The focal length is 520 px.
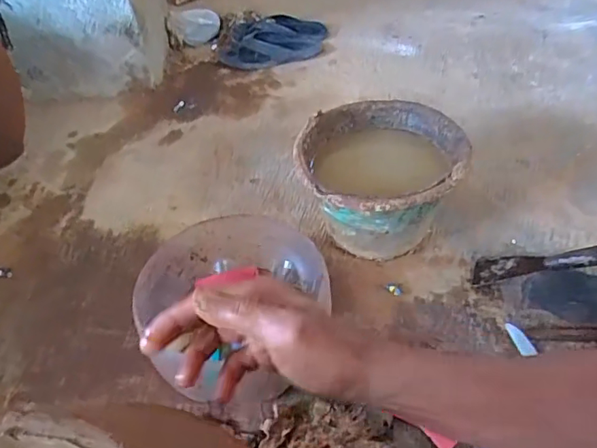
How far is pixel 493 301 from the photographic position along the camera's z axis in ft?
2.42

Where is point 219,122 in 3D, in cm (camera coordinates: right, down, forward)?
(-17.3, -22.0, 112.8)

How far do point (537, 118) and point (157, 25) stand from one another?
95.5cm

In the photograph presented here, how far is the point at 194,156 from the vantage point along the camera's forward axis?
41.02 inches

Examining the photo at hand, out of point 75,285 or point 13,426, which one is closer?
point 13,426

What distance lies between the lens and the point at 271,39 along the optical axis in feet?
4.38

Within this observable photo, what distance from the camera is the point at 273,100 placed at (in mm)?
1192

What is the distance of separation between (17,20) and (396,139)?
0.88 meters

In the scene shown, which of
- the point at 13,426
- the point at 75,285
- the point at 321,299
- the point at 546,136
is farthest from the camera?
the point at 546,136

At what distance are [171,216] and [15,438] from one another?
2.335ft

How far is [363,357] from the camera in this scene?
336 mm

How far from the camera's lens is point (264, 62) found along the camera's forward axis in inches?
51.23

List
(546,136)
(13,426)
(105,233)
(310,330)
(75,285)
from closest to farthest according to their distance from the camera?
1. (13,426)
2. (310,330)
3. (75,285)
4. (105,233)
5. (546,136)

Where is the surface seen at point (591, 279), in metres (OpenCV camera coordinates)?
(0.389, 0.074, 0.688)

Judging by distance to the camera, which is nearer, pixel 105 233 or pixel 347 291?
pixel 347 291

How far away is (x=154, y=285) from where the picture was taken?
0.69 metres

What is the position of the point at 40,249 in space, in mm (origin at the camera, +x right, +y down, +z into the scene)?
(-445, 44, 892)

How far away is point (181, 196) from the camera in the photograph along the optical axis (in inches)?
37.24

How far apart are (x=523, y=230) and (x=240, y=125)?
61.4cm

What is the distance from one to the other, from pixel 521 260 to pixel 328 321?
50.5 centimetres

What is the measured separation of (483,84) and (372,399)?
0.99m

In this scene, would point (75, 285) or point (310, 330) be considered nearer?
point (310, 330)

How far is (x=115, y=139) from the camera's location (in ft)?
3.73
